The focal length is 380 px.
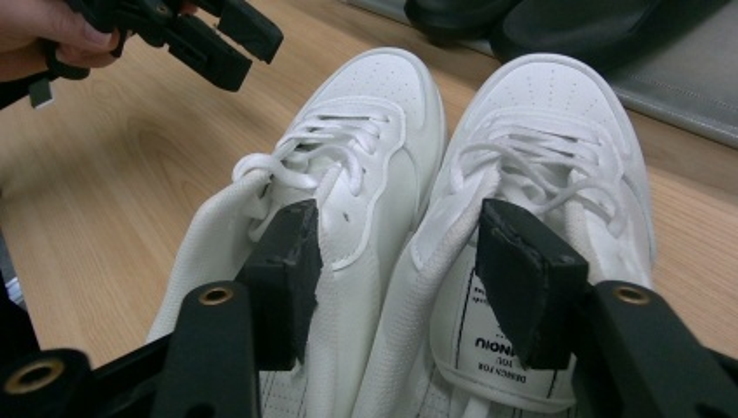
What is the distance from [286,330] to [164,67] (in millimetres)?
406

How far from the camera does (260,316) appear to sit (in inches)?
2.84

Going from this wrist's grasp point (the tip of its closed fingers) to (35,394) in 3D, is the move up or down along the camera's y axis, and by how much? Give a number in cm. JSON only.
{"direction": "down", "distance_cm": 1.8}

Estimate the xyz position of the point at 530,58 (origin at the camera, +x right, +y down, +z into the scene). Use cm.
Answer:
(9.3, -8.6, 21.6)

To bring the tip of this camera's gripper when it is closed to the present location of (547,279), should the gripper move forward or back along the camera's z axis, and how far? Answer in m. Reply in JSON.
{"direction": "back", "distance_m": 0.042}

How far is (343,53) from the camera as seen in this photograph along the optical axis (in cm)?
34.7

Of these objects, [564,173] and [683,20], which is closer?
[564,173]

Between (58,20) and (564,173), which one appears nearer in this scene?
(564,173)

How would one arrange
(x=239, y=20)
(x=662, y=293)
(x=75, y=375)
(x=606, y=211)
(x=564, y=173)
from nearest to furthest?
(x=75, y=375), (x=606, y=211), (x=564, y=173), (x=662, y=293), (x=239, y=20)

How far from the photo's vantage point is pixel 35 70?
24.7 centimetres

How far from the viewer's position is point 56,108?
0.38 meters

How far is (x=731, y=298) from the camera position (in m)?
0.18

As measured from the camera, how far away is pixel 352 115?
18.8cm

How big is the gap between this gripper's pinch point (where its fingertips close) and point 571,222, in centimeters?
5.3

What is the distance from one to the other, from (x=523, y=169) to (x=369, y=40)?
0.26m

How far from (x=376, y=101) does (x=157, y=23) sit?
115mm

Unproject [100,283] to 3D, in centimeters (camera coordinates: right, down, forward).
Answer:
(-17.8, 4.9, 24.9)

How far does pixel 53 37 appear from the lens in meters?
0.21

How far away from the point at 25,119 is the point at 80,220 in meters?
0.18

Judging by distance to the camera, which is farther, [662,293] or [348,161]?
[662,293]

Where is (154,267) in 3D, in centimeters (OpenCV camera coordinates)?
(-14.2, 3.9, 24.9)

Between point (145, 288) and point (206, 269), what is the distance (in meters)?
0.15

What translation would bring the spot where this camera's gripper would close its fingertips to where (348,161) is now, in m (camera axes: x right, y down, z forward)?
(-0.017, -0.027, 0.048)

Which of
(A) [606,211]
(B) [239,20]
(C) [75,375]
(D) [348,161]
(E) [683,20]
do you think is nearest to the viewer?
(C) [75,375]

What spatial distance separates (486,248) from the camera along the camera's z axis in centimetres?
9.3

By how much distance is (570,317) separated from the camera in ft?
0.24
